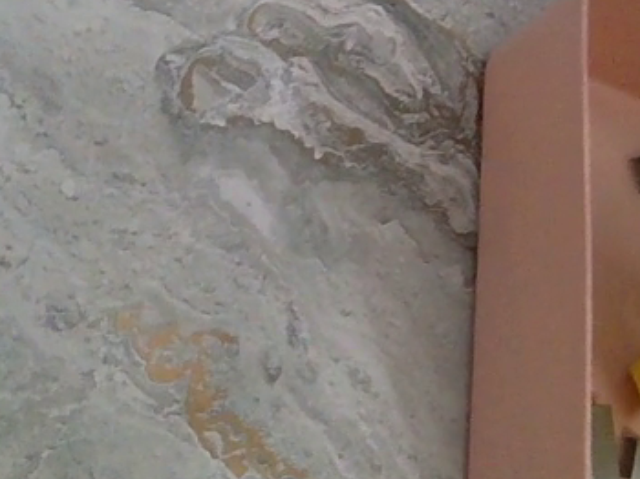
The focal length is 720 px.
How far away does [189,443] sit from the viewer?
0.502ft

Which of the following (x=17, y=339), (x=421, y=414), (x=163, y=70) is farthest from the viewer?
(x=421, y=414)

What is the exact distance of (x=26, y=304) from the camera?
141 mm

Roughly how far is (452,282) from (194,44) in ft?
0.300

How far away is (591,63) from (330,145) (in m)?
0.100

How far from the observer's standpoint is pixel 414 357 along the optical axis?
7.30 inches

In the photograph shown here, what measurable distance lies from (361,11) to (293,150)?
0.048 m

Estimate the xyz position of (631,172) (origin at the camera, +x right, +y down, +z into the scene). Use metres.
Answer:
(0.104, -0.022, 0.238)

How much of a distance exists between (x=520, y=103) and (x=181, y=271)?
3.92 inches

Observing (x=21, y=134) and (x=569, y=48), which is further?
(x=569, y=48)

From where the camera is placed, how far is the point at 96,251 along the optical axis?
14.9 cm

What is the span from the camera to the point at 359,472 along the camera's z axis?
0.173 metres

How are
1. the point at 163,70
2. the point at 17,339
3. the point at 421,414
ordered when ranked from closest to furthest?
1. the point at 17,339
2. the point at 163,70
3. the point at 421,414

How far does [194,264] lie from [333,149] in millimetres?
48

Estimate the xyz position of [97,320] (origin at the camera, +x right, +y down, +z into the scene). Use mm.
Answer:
(-45, 16, 147)

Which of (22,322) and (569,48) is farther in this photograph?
(569,48)

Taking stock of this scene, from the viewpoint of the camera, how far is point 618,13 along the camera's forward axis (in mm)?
202

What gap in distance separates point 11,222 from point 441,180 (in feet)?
0.367

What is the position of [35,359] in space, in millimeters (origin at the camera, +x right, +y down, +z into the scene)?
(-55, 23, 140)

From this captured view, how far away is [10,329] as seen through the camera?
139 mm

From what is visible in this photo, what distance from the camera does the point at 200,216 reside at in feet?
0.530

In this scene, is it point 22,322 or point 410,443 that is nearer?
point 22,322

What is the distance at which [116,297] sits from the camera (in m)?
0.150
